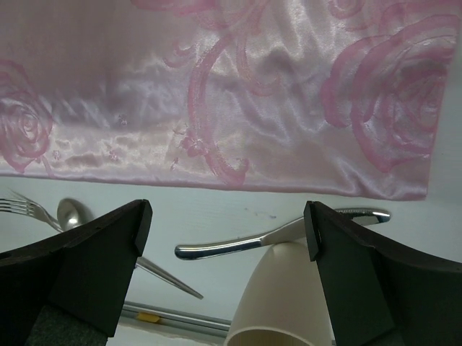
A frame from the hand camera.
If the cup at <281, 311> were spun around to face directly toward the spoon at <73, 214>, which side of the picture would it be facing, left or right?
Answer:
Left
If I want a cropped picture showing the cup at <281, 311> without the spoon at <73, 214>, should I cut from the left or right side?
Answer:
Left
